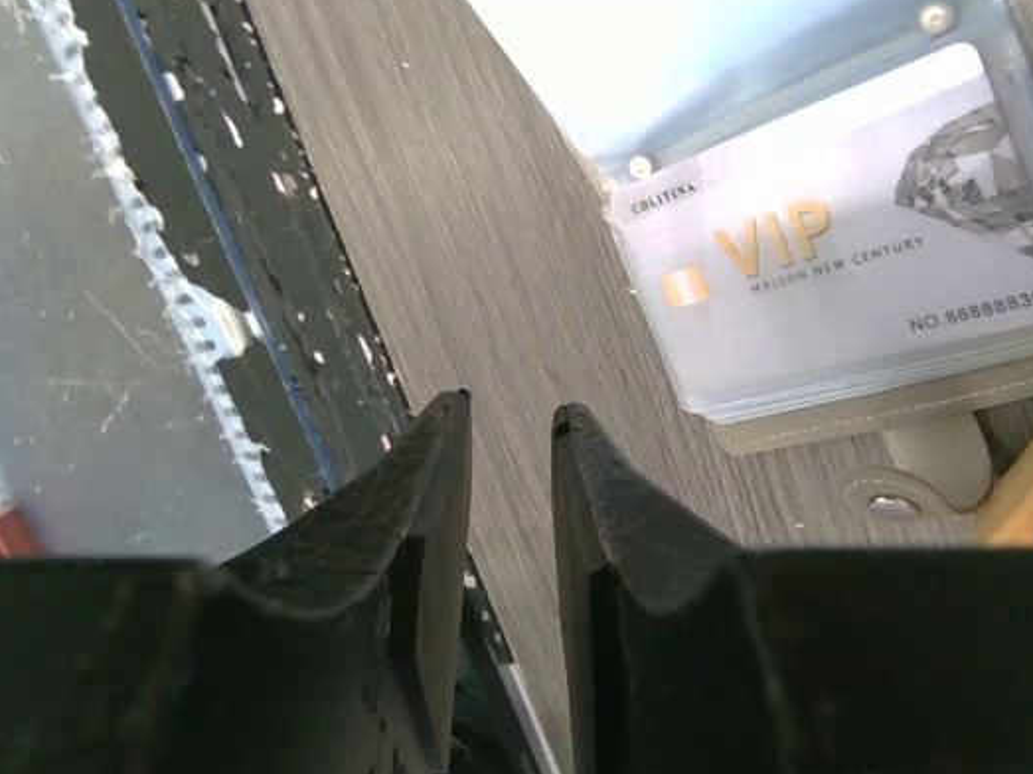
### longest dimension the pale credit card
87 mm

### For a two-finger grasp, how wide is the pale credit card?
61 mm

